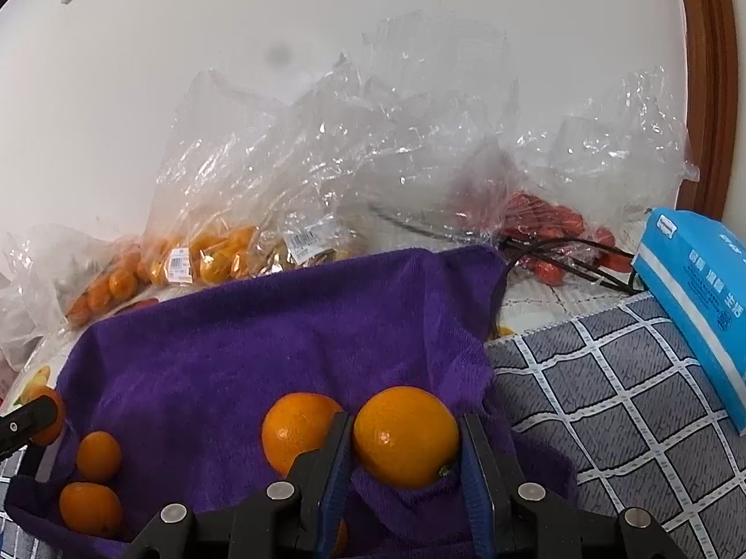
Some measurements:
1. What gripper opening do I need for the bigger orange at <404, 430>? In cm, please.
3.1
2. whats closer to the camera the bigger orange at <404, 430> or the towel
bigger orange
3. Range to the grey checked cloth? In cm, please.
17.9
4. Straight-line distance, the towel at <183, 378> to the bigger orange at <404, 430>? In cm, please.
20.5
